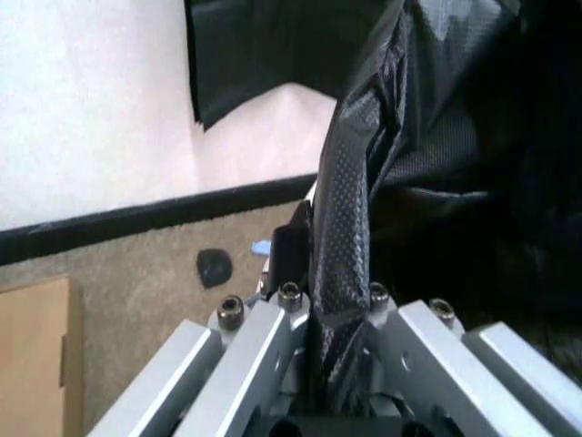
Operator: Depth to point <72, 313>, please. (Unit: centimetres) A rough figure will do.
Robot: 40 centimetres
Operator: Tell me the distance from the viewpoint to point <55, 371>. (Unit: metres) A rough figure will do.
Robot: 0.35 metres
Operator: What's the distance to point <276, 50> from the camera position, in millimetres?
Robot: 399 millimetres
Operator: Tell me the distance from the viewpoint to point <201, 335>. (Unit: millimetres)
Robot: 78 millimetres
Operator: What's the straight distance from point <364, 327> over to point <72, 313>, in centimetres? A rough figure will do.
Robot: 45 centimetres
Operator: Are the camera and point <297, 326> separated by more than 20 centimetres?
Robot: No
